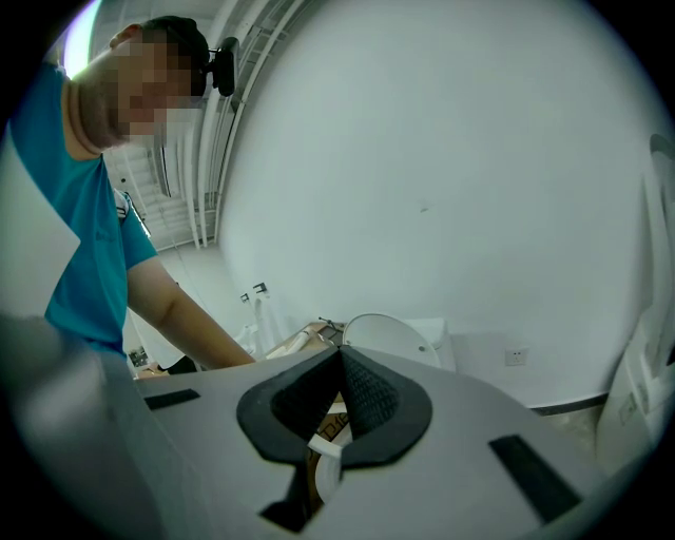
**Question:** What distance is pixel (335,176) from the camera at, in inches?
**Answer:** roughly 25.3 inches

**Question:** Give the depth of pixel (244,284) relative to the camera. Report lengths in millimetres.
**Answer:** roughly 2308 millimetres

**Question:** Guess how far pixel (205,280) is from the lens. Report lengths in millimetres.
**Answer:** roughly 2759 millimetres

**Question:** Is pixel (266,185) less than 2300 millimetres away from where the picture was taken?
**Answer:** yes

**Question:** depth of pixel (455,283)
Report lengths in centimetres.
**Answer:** roughly 46.0 centimetres

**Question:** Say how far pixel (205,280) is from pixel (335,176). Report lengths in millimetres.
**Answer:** roughly 3581 millimetres

